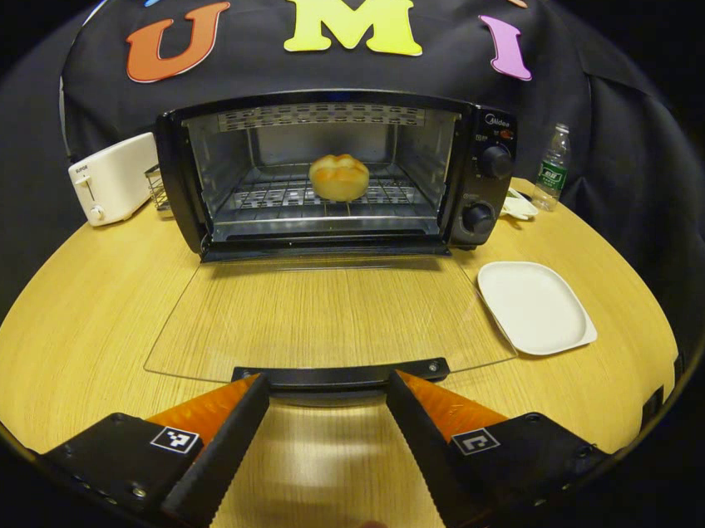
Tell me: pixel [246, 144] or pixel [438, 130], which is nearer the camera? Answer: pixel [438, 130]
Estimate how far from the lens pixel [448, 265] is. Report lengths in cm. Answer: around 27.6 cm
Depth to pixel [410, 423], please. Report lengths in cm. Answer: around 10.0 cm
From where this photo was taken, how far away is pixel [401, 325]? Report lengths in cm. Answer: around 21.3 cm
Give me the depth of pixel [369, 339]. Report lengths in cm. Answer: around 20.1 cm
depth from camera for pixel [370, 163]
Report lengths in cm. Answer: around 40.3 cm
